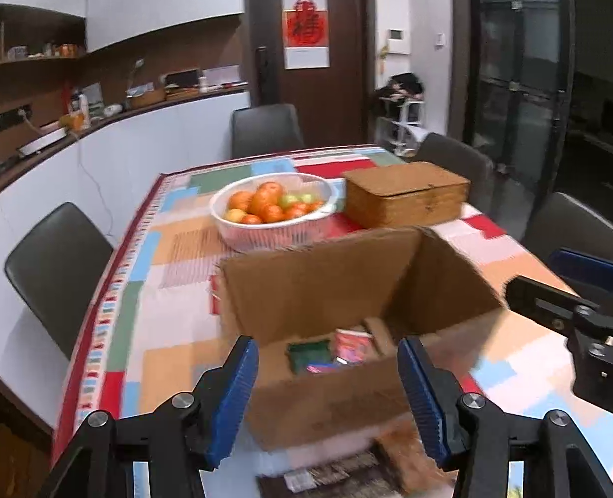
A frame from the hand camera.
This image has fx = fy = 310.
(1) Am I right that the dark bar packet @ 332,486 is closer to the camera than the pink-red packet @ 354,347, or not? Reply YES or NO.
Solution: YES.
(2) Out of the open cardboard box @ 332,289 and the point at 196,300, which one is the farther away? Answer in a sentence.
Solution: The point at 196,300 is farther.
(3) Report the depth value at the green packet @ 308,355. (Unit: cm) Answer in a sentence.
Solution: The depth is 33.9 cm.
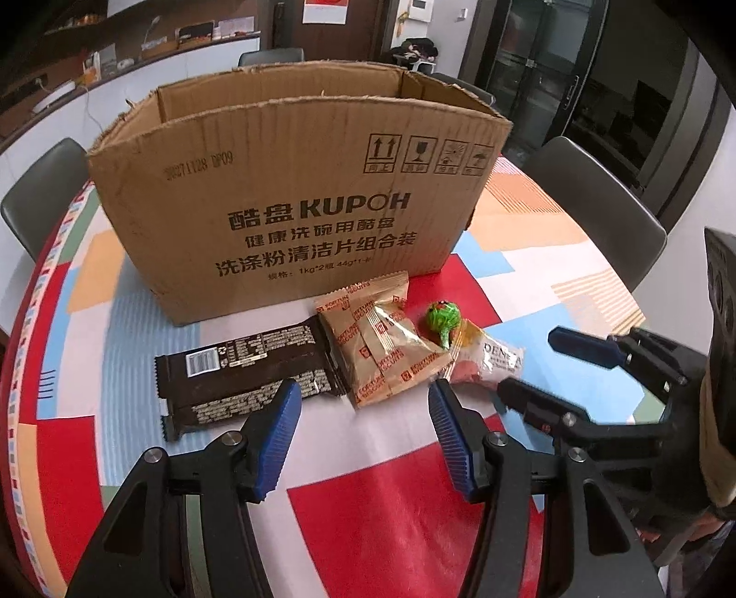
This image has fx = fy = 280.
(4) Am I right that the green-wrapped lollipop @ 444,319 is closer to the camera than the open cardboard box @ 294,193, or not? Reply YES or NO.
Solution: NO.
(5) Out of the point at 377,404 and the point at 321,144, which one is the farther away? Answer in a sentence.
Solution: The point at 377,404 is farther.
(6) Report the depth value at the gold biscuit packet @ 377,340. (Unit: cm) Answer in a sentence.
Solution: The depth is 16.6 cm.
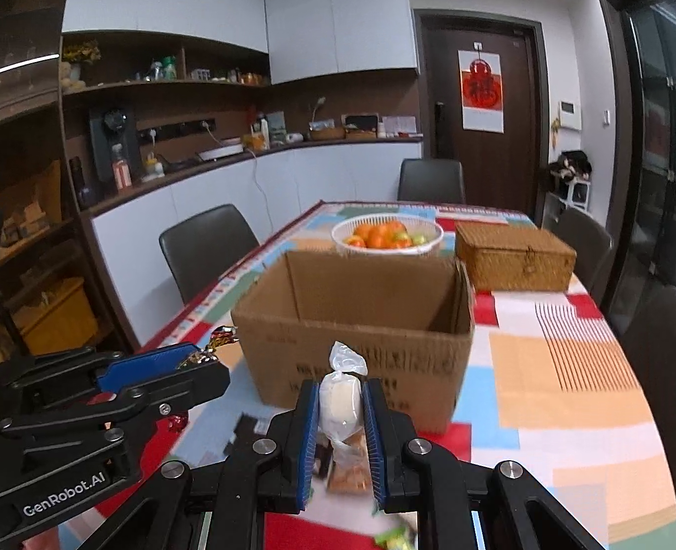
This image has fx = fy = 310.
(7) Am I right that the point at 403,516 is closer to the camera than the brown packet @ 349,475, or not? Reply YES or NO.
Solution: YES.
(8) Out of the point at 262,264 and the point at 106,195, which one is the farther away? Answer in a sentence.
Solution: The point at 106,195 is farther.
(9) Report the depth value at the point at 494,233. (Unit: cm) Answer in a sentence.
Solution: The depth is 58.6 cm.
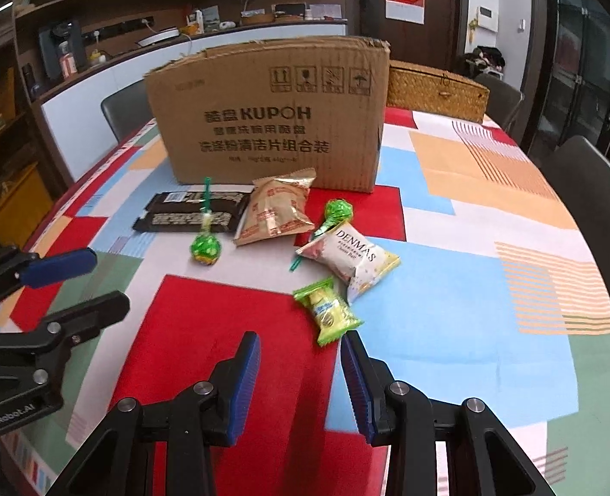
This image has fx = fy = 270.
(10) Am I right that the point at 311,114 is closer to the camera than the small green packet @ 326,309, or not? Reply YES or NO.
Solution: NO.
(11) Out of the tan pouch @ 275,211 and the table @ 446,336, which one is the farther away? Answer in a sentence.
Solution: The tan pouch is farther.
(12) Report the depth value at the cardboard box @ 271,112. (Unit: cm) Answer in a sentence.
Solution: The depth is 21.0 cm.
